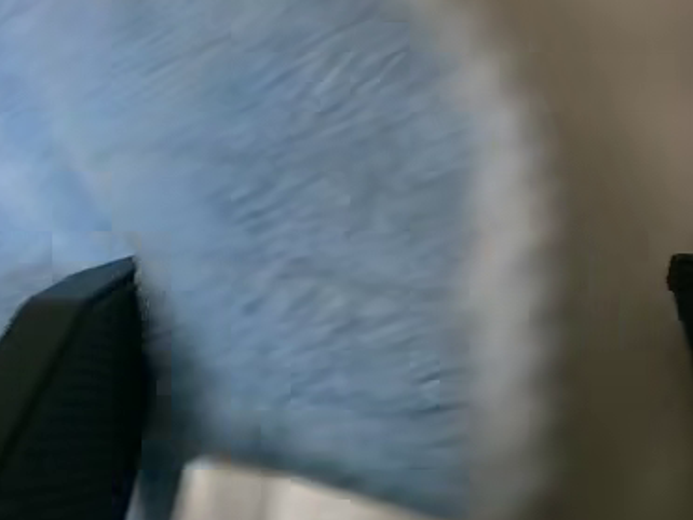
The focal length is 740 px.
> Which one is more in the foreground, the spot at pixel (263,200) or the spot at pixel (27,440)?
The spot at pixel (27,440).
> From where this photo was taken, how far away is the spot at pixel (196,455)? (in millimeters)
87 mm.
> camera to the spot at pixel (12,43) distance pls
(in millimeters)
107 mm.
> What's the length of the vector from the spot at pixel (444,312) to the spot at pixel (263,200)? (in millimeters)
25 mm.
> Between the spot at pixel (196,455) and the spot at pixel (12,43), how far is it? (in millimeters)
67 mm.
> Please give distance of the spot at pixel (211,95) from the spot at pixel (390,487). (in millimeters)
51 mm.
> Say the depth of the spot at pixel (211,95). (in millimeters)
91 mm.
